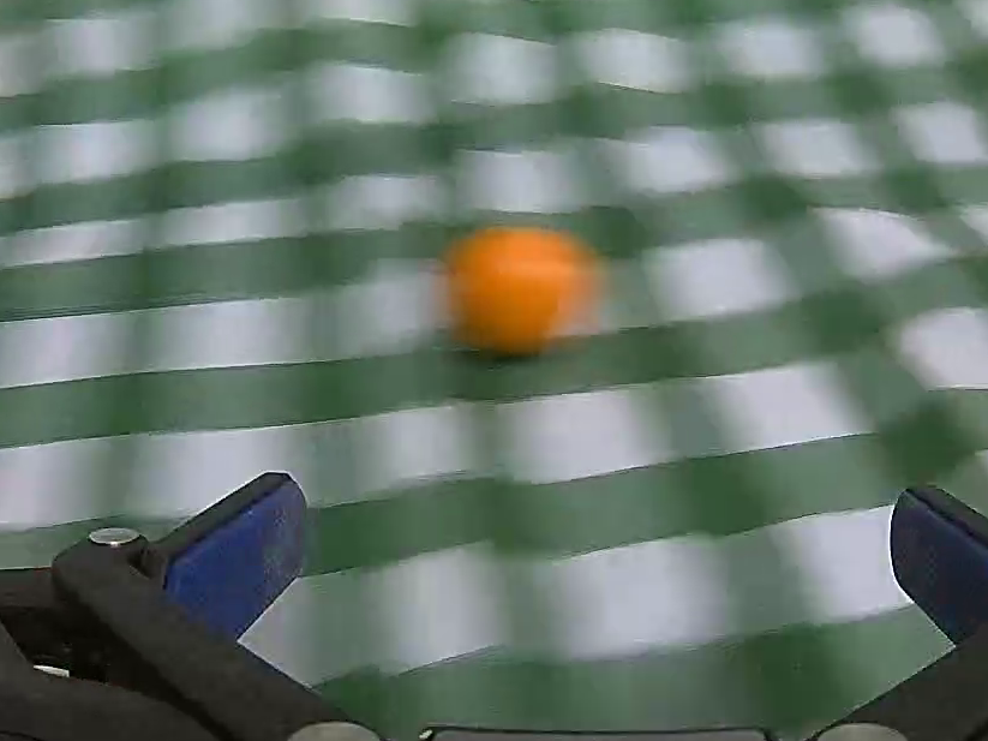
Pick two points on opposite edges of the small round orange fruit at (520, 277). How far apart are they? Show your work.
Physical size: about 3.8 cm
Opposite edges: (520, 227), (520, 354)
Apparent size = 354 - 227 = 127 px
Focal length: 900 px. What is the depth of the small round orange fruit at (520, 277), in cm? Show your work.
Depth = focal length * physical size / apparent size = 900 * 3.8 / 127 = 26.9 cm
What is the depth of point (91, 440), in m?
0.219
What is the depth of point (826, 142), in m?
0.354
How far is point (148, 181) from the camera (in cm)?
32.3
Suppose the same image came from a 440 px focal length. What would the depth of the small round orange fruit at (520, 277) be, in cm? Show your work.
Depth = focal length * physical size / apparent size = 440 * 3.8 / 127 = 13.2 cm
